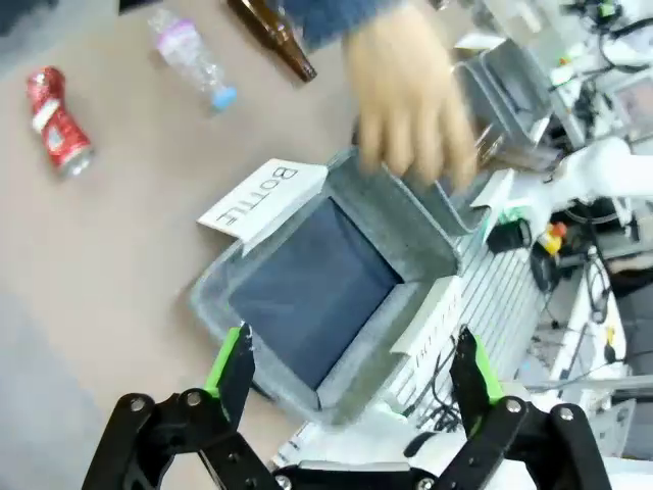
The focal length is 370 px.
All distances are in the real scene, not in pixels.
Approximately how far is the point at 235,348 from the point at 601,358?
1.363 m

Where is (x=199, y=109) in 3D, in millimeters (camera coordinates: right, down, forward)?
(-166, -184, 441)

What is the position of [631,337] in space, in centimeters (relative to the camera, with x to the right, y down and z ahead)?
(271.3, 77.4, 242.6)

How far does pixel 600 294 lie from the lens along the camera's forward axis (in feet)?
3.494

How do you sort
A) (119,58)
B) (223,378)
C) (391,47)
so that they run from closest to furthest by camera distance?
(223,378) → (391,47) → (119,58)

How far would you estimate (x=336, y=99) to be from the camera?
1.830 ft

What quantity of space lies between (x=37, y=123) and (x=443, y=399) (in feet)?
2.797

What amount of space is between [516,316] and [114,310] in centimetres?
98.7

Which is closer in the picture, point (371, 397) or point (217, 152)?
point (371, 397)

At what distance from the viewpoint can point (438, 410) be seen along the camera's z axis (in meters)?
0.708

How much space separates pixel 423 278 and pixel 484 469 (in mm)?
462

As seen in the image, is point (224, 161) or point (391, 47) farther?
point (224, 161)

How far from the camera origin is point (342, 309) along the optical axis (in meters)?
0.492

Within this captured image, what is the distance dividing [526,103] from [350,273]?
759 millimetres

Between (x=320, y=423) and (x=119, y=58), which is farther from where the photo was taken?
(x=119, y=58)

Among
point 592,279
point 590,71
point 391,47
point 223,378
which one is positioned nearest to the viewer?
point 223,378

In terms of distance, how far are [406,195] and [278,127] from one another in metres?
0.201

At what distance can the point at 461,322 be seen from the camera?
0.812 meters

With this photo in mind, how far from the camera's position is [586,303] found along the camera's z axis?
1.004 meters

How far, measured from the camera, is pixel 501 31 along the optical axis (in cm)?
132.3

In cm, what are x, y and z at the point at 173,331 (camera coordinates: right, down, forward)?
(-17.1, 9.1, 38.6)

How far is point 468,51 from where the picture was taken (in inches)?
28.78

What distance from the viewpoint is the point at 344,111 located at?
0.561 m
